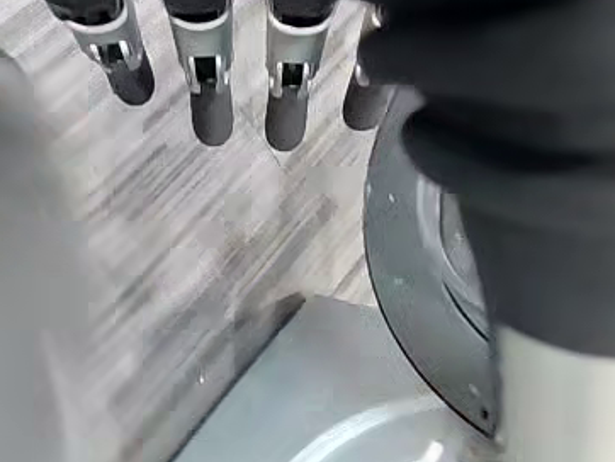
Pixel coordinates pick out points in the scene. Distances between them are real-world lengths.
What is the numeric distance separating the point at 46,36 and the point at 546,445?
2.042 feet

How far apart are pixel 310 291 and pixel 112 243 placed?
33.4cm

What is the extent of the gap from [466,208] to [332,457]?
53.4 centimetres

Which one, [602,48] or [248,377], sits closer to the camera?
[602,48]

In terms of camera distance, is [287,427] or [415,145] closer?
[415,145]

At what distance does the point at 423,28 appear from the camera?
0.065 meters

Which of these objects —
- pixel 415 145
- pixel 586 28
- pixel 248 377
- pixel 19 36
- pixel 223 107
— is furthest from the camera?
pixel 248 377

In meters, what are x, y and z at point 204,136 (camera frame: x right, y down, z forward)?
(-0.036, -0.032, 0.180)

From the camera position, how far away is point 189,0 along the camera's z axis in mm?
115

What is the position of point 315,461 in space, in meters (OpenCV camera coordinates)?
(0.006, 0.238, 0.557)

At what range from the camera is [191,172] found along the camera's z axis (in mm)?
698

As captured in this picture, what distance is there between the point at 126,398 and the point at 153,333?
8.8 cm

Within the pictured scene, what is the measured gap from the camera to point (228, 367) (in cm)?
77.4

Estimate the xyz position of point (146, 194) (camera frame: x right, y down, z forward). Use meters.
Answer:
(-0.205, -0.046, 0.661)

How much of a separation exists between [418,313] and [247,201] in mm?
326

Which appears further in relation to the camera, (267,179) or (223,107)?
(267,179)

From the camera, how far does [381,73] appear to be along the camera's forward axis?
3.03 inches

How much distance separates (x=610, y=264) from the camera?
64mm

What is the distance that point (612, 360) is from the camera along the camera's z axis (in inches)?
2.81

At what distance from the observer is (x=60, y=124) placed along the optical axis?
1.907 ft

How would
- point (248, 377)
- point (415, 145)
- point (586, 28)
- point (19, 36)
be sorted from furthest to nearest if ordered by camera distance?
point (248, 377) > point (19, 36) > point (415, 145) > point (586, 28)

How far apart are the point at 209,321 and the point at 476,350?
1.268 ft

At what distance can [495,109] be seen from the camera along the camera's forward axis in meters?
0.064
